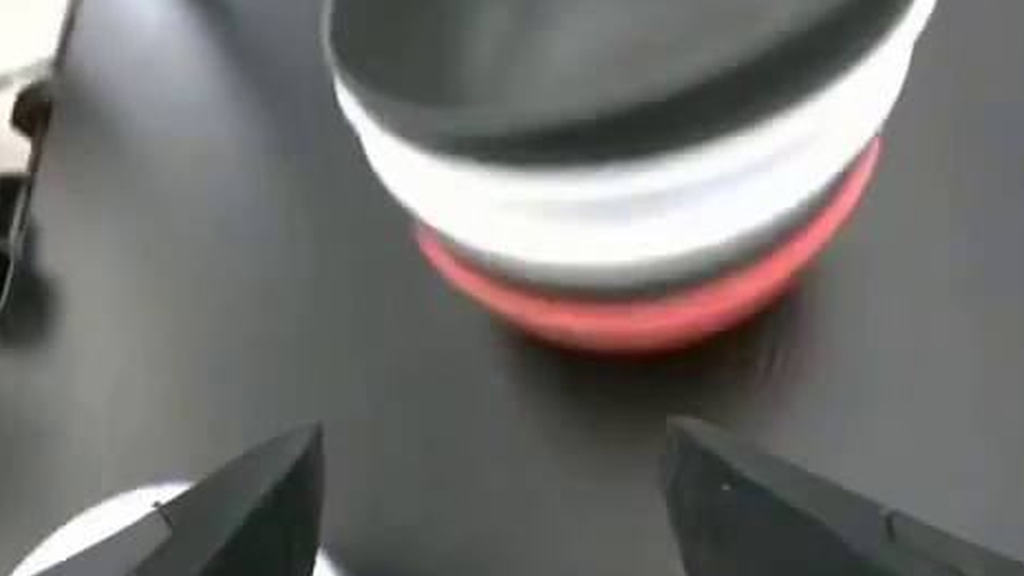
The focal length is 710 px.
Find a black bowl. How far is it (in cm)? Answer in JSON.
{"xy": [539, 43], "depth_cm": 24.2}
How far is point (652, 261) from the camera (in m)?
0.171
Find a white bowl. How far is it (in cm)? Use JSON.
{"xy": [612, 224], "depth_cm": 16.4}
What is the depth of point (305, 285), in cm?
32.9
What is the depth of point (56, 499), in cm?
33.0
